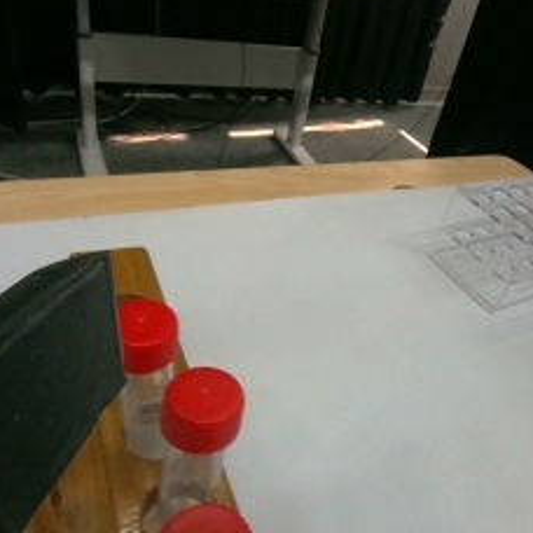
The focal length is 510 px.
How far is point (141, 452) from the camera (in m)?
0.162
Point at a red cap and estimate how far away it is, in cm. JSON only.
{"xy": [204, 396], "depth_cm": 12.9}
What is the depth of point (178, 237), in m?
0.402
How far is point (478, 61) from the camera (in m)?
1.495
